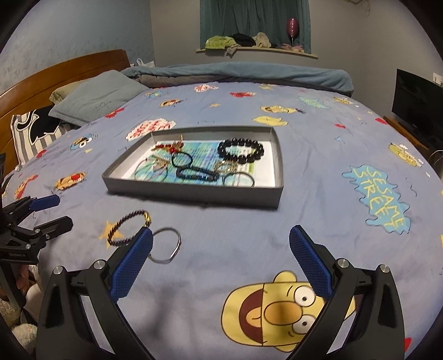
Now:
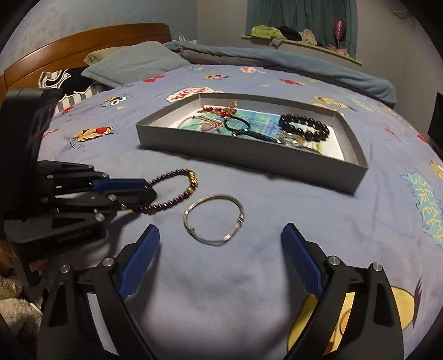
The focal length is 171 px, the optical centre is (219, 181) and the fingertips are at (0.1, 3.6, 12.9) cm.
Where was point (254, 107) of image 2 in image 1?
[199, 137]
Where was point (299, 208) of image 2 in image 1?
[223, 231]
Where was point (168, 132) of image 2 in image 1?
[126, 182]
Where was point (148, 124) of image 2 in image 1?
[111, 172]
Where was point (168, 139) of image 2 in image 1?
[127, 186]
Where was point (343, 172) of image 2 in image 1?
[263, 194]
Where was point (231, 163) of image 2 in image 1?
[175, 199]
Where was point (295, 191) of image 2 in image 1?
[222, 217]
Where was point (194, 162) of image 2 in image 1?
[149, 202]
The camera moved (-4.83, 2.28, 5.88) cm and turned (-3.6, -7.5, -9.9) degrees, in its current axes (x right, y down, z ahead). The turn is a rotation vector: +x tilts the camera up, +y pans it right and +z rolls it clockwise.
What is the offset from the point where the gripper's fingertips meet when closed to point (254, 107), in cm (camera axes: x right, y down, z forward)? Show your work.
Match in image 1: (199, 137)
Lens distortion: too large to triangulate
Depth ≈ 31.2 cm
Right of the camera ≈ 6.9 cm
Down from the camera ≈ -14.7 cm
Offset = (right, down, depth) − fingertips = (6.9, -14.7, 31.2) − (0.1, 3.6, 12.9) = (6.8, -18.3, 18.3) cm
Between the fingers? no
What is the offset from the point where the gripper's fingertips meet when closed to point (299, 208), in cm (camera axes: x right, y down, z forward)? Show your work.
Match in image 1: (223, 231)
Lens distortion: too large to triangulate
Depth ≈ 13.4 cm
Right of the camera ≈ 6.8 cm
Down from the camera ≈ 2.3 cm
Offset = (right, down, depth) − fingertips = (6.8, 2.3, 13.4) − (0.1, 3.6, 12.9) = (6.7, -1.3, 0.5) cm
Between the fingers? no
